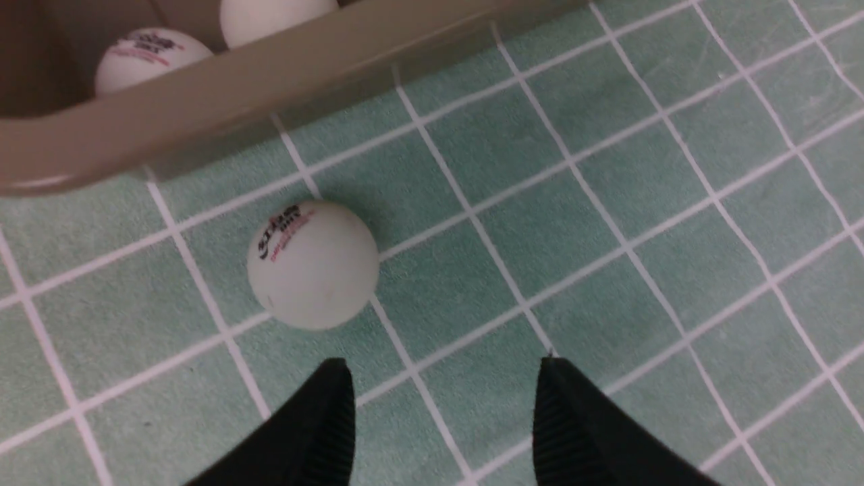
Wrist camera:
> Does a 6 cm opening suffice to grasp the table tennis ball at [312, 265] across its width?
yes
> Guess how far the table tennis ball at [312, 265] is from the lens. Use centimetres. No need to be exact.
I'd say 18 cm.
